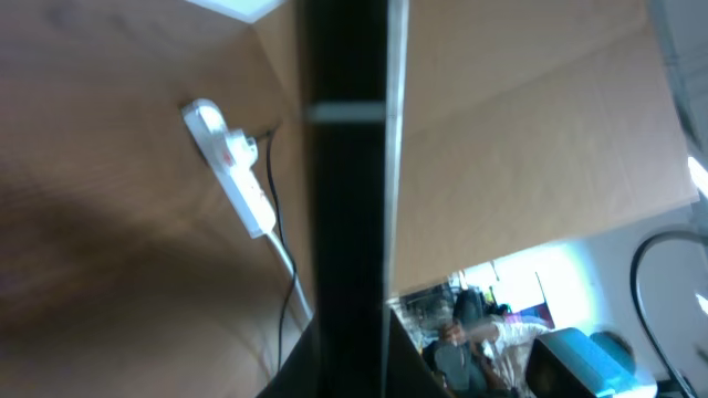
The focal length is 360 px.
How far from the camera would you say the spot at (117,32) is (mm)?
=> ~452 mm
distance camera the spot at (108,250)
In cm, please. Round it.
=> ~33 cm
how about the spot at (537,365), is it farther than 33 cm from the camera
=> No
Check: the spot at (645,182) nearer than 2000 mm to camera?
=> Yes
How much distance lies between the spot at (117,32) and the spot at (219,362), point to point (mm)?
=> ~426 mm
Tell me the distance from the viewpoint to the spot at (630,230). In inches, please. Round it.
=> ~125 in
